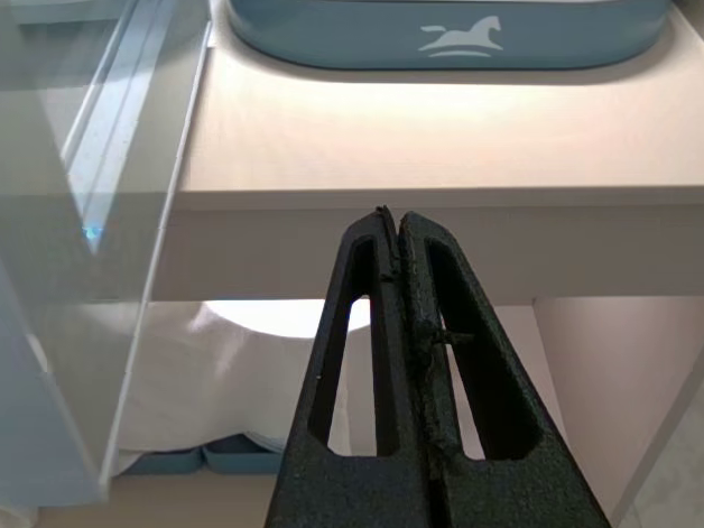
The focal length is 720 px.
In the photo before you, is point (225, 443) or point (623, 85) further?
point (225, 443)

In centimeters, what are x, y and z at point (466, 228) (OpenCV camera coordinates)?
(6.9, -2.1, 44.3)

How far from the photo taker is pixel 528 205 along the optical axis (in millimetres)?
429

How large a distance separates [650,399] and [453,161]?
1.086 ft

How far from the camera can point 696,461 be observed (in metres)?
1.292

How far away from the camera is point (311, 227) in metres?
0.438

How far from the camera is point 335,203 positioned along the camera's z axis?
1.392 ft

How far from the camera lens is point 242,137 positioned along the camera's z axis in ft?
1.489

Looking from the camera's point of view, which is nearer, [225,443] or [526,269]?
[526,269]

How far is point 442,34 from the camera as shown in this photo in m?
0.493

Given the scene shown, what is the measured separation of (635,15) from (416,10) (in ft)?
0.490

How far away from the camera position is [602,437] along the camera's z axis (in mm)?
747

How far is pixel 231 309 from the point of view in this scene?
26.42 inches

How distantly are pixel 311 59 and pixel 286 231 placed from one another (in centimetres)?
14.2

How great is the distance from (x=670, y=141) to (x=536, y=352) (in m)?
0.539

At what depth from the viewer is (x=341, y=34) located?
0.494 m

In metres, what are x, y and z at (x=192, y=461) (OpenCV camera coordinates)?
(-0.179, 0.221, 0.809)

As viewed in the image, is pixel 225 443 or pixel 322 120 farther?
pixel 225 443

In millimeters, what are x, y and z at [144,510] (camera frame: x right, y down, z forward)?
(-229, 271, 791)

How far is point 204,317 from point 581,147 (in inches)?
15.03

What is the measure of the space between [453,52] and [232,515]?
54.8 centimetres
